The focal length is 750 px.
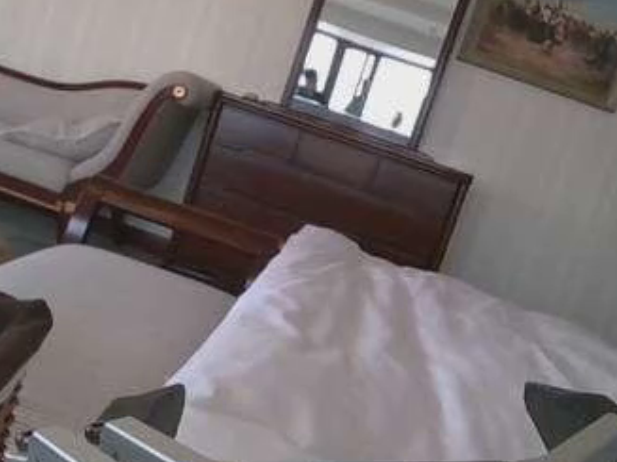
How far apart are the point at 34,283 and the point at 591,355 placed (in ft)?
3.38

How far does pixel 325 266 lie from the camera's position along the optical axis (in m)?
1.31

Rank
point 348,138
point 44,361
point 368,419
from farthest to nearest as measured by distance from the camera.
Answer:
point 348,138 > point 44,361 > point 368,419

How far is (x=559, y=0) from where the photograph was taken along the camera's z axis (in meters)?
3.46

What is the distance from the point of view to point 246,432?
1.731ft

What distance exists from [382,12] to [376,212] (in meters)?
1.01

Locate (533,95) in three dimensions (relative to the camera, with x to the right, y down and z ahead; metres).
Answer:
(1.070, -0.648, 3.527)

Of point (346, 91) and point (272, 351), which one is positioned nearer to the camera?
point (272, 351)

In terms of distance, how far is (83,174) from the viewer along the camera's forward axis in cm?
294.4

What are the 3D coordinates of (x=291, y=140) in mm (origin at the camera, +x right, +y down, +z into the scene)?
(-71, -380, 3126)

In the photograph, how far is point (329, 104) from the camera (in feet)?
11.68

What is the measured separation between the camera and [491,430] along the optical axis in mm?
771

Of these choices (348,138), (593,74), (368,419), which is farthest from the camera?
(593,74)

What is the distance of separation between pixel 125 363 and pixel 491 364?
519mm

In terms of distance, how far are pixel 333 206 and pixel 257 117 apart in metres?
0.49

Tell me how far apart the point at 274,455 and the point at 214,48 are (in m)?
3.26

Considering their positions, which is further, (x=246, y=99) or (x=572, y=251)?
(x=572, y=251)

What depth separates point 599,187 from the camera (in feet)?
11.69

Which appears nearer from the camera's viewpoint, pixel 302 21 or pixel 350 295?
pixel 350 295

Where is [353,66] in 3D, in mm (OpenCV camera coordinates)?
(215, -780, 3530)

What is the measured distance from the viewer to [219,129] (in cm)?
314.7

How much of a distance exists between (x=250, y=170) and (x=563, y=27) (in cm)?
163.7

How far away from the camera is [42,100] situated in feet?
11.32
